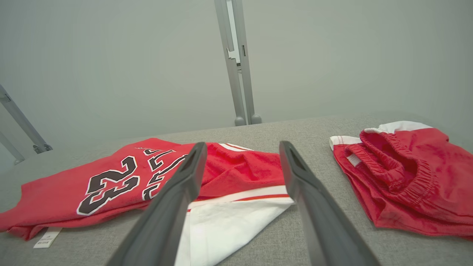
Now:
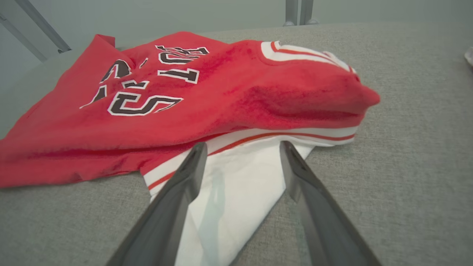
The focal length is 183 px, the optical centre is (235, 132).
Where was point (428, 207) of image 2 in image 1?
[296, 244]
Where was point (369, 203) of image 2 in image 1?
[262, 247]
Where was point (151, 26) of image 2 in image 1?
[128, 125]
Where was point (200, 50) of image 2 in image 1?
[163, 153]
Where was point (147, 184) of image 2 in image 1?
hidden
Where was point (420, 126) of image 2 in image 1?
hidden
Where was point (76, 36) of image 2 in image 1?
[56, 134]
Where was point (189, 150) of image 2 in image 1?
hidden
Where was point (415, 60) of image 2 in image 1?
[300, 148]
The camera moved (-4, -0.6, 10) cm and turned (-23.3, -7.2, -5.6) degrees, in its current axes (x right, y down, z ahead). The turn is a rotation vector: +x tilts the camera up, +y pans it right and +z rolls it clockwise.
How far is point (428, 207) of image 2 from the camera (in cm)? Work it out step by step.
Same point in image 1: (296, 244)
Lens distortion: too large to triangulate
Depth ≈ 10.6 cm
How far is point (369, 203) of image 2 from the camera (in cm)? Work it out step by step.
Same point in image 1: (262, 247)
Lens distortion: small
With the camera's turn undone = (262, 247) rotated by (23.3, 7.2, 5.6) degrees = (274, 165)
Parallax in x = 274 - 369 = -95 px
Pixels from centre = 274 - 235 = 39 px
Depth = (focal length · move right - pixels from centre · move ahead) / parallax = (183 · (-4) - 39 · 10) / (-95) = (-732 - 390) / (-95) = -1122 / (-95) = 11.8 cm
